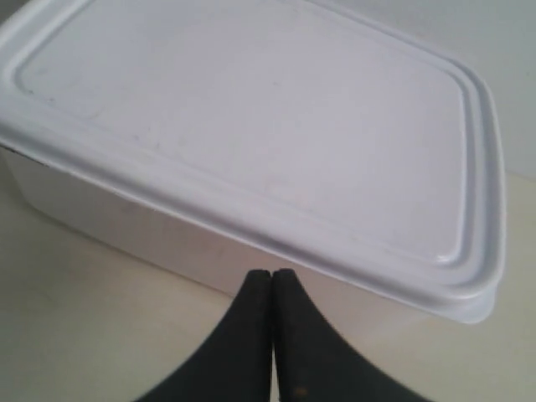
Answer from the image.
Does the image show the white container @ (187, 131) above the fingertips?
Yes.
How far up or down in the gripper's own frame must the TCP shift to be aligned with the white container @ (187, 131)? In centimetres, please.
Go 3.7 centimetres up.
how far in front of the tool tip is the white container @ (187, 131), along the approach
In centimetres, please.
Around 5.4 centimetres to go.
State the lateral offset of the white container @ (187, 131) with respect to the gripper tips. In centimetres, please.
That's 3.1 centimetres to the left.
